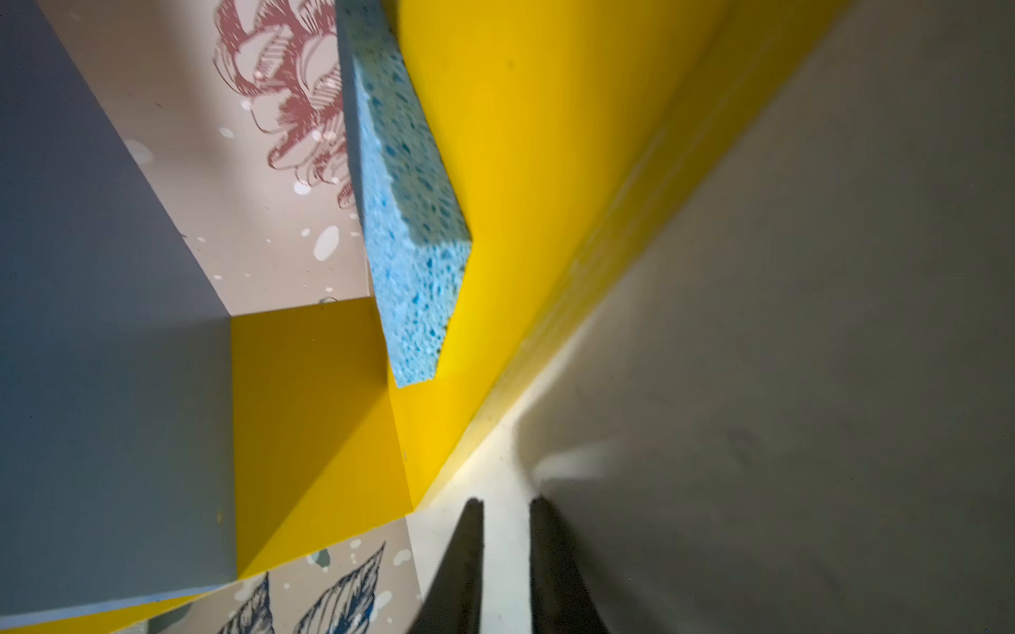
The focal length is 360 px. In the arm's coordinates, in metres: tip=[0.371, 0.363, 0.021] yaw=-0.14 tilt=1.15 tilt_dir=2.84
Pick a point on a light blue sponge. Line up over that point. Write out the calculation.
Light blue sponge: pixel (417, 236)
Going straight down, the gripper lands at: (537, 505)
Gap right in the image ≈ -0.008 m
Gap up in the image ≈ 0.069 m
Image right, in the arm's axes = (cos(yaw), sin(yaw)) = (cos(-0.14), sin(-0.14)) = (0.990, -0.140)
Image up, in the arm's axes = (-sin(yaw), cos(yaw)) = (0.140, 0.990)
Move = gap right × image right + gap up × image up = -0.008 × (0.990, -0.140) + 0.069 × (0.140, 0.990) = (0.002, 0.069) m
Goal = tip + move = (0.371, 0.363) + (0.002, 0.069) = (0.373, 0.432) m
Distance to move = √(0.002² + 0.069²) = 0.069 m
Lined up before the move (within 0.02 m)? 0.069 ≥ 0.02, so no
